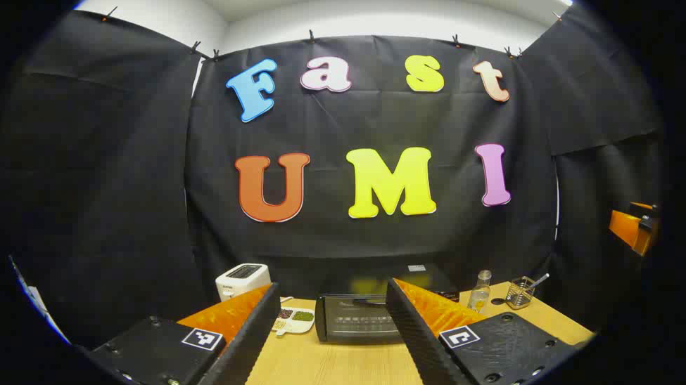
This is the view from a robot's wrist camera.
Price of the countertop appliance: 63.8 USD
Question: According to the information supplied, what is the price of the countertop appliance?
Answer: The price of the countertop appliance is 63.8 USD.

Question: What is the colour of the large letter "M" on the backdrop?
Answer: Yellow

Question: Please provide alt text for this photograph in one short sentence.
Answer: A wide-angle view from a gripper shows a table with appliances before a dark backdrop bearing colourful letters.

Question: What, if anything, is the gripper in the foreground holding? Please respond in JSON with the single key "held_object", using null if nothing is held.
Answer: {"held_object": null}

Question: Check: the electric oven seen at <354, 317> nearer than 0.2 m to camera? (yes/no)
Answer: No.

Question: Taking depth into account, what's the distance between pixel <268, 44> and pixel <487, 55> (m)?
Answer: 1.146

